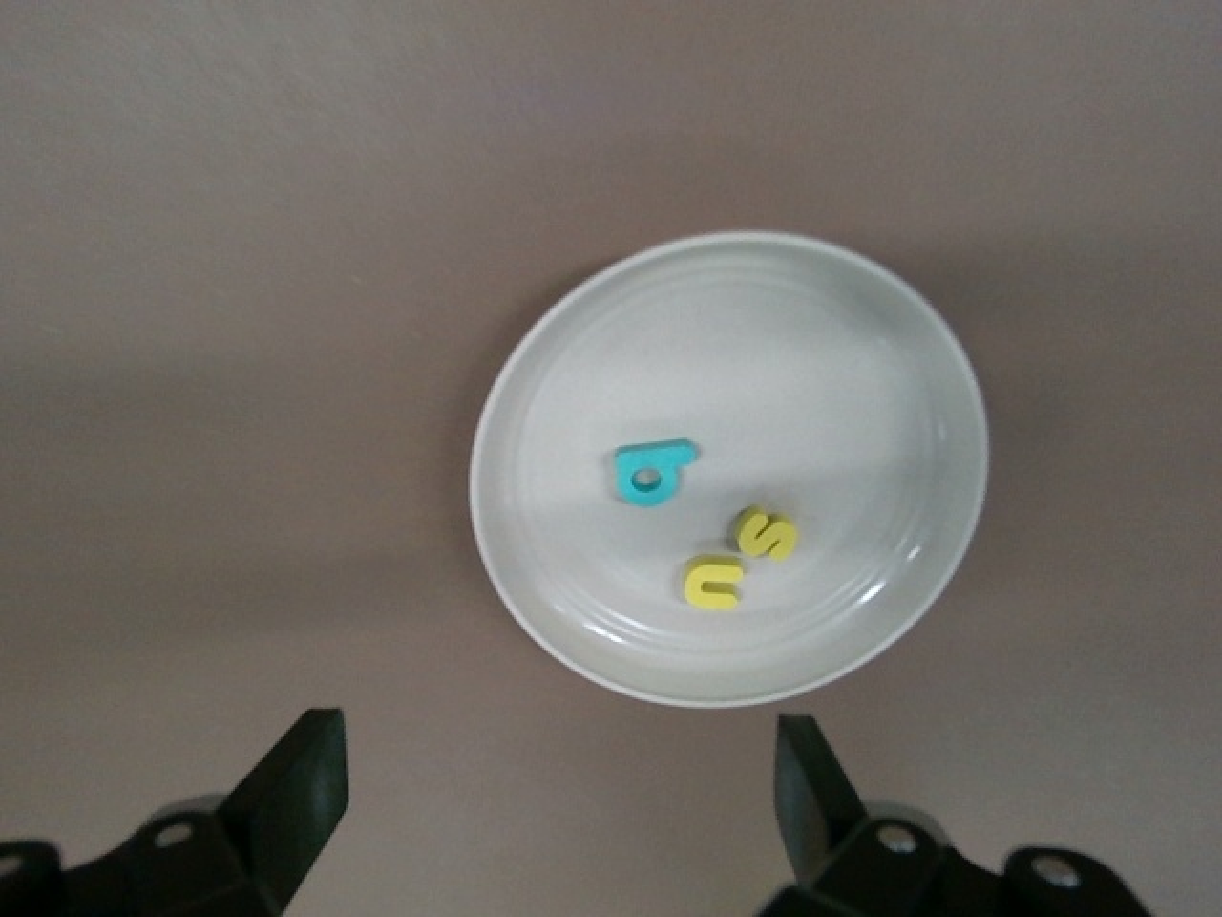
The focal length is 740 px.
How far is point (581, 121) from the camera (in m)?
0.257
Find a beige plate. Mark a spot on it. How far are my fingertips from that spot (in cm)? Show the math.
Where the fingertips would meet: pixel (567, 730), depth: about 16.4 cm
Beige plate: pixel (575, 383), depth: about 28.5 cm
Forward = object depth - fingertip depth = 28.5 - 16.4 = 12.1 cm
Right of the fingertips: about -0.5 cm
Down from the fingertips: about -9.0 cm
Straight-line distance = sqrt(forward^2 + right^2 + down^2) = sqrt(12.1^2 + (-0.5)^2 + (-9.0)^2) = 15.1 cm
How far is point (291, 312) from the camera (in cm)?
27.8
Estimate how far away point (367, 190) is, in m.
0.263
